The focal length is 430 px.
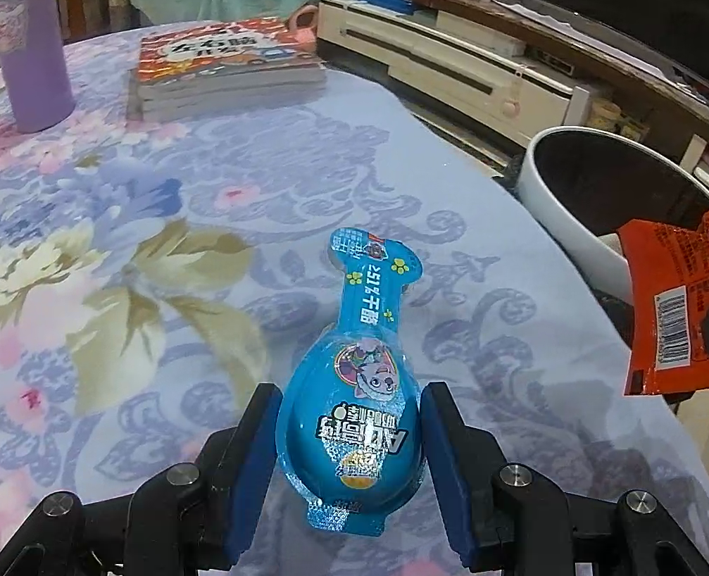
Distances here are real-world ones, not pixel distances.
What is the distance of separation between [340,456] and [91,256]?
0.562ft

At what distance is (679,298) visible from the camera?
0.119 meters

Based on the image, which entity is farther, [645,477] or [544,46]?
[544,46]

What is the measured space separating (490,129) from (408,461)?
1.396m

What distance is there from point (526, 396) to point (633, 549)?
11.9cm

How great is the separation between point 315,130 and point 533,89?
1.080m

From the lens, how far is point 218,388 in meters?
0.159

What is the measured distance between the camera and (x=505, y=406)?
166 millimetres

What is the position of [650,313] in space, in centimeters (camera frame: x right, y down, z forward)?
(10.2, 0.9, 12.5)

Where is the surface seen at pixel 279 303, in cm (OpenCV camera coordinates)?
(-3.3, 0.7, 18.8)

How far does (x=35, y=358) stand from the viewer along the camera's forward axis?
15.2 centimetres

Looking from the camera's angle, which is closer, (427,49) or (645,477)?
(645,477)

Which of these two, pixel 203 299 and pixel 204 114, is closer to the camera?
pixel 203 299

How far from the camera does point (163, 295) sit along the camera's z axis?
0.183 metres

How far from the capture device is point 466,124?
137.3 cm

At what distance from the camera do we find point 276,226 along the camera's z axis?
221 millimetres

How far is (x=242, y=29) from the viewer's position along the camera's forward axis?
39.7 centimetres
